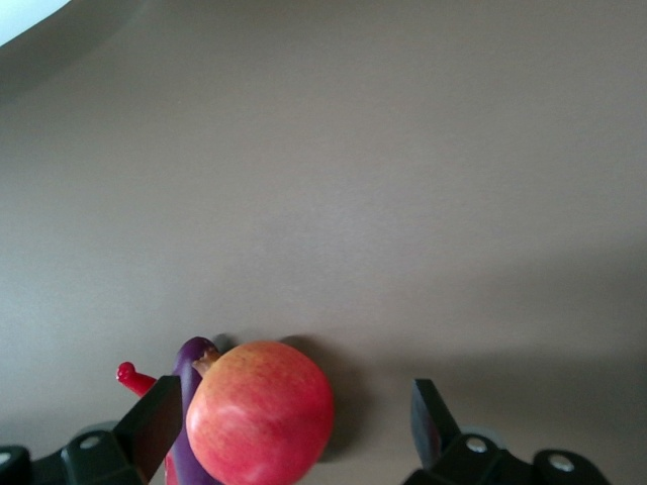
which one closer to camera, the spot at pixel <82, 329> or the spot at pixel <249, 73>? That's the spot at pixel <249, 73>.
which one closer to camera, the spot at pixel <237, 138> or the spot at pixel <531, 157>? That's the spot at pixel <531, 157>.
which one closer to camera, the spot at pixel <581, 22> or the spot at pixel <315, 35>? That's the spot at pixel <581, 22>.
Need depth of the spot at pixel <447, 80> from the camera. Somewhere near 22.1 cm.
distance the spot at pixel <315, 35> and the spot at pixel <581, 22> Approximately 14.8 cm.
